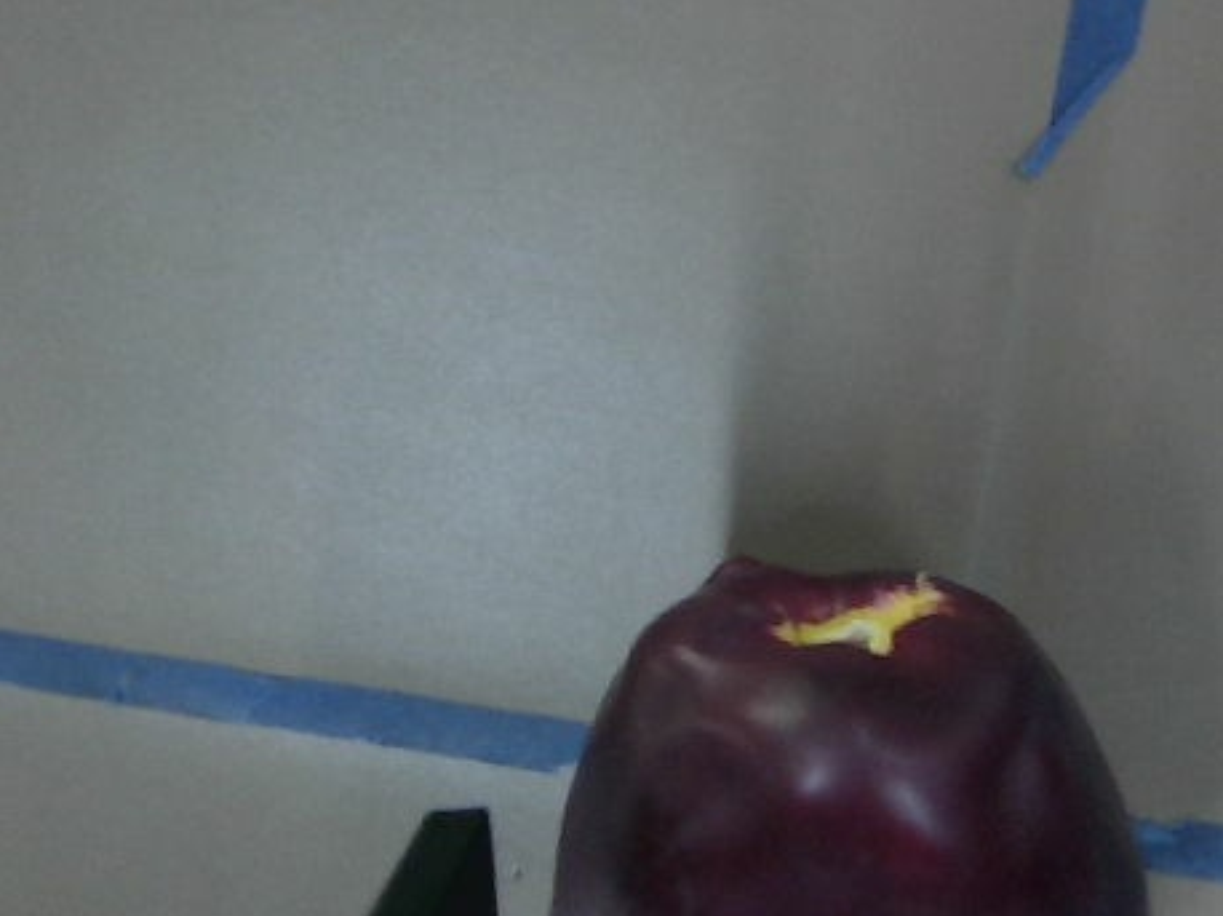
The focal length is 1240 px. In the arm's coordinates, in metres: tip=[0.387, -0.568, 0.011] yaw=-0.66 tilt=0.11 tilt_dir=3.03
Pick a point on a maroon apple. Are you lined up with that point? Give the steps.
Maroon apple: pixel (847, 807)
Where the gripper would land: (863, 828)
Offset right in the picture: about -0.002 m
Offset up in the picture: about 0.012 m
Picture right, in the arm's axes = (cos(yaw), sin(yaw)) = (cos(-0.66), sin(-0.66)) = (0.790, -0.613)
Picture up, in the arm's axes = (-sin(yaw), cos(yaw)) = (0.613, 0.790)
Move = offset right * picture right + offset up * picture up = -0.002 * (0.790, -0.613) + 0.012 * (0.613, 0.790) = (0.006, 0.011) m
New position = tip + move = (0.387, -0.568) + (0.006, 0.011) = (0.393, -0.557) m
Distance to move = sqrt(0.006^2 + 0.011^2) = 0.013 m
Lined up (within 0.02 m)? 0.013 < 0.02, so yes
